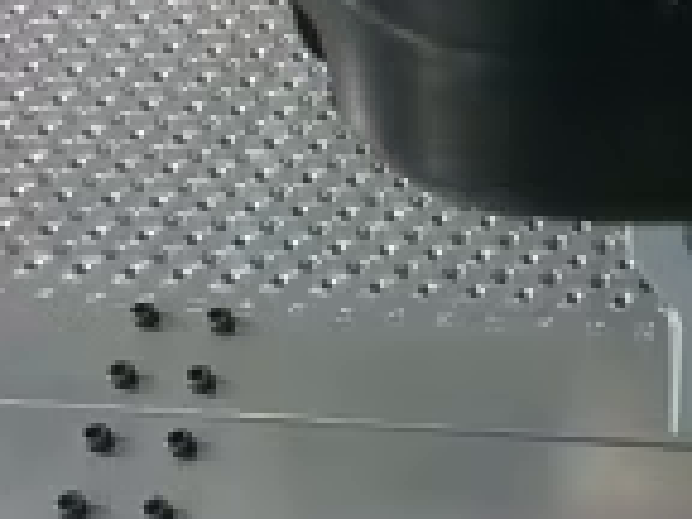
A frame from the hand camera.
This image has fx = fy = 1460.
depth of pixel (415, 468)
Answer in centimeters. The camera is 53.5 cm from pixel (415, 468).
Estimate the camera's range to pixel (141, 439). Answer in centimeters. It's 56.0 cm away.
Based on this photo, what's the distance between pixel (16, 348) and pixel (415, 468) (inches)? My estimate is 6.6 in.
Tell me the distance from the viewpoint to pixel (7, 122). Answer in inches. Approximately 27.3 in.
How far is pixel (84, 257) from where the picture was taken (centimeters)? Maybe 63.1 cm.
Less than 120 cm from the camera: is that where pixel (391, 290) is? Yes.
